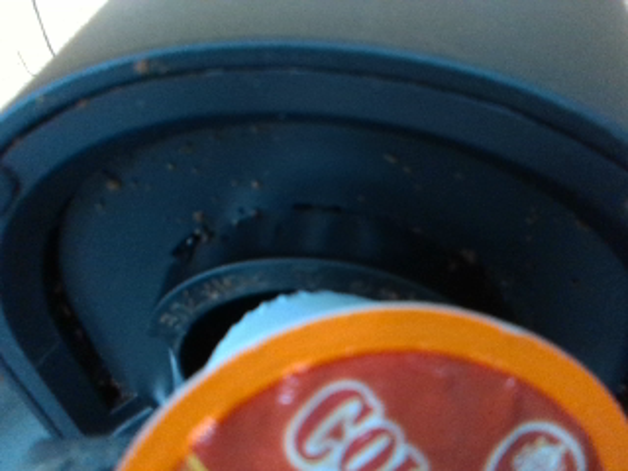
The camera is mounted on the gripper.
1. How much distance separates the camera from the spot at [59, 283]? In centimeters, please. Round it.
Roughly 10 cm.
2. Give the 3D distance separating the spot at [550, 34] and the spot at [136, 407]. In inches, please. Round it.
About 4 in, straight-line.
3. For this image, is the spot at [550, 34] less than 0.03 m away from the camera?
No.
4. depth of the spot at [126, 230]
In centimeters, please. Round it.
9 cm.
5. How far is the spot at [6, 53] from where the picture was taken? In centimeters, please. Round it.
Around 39 cm.
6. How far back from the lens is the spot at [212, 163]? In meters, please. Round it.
I'd say 0.08 m.
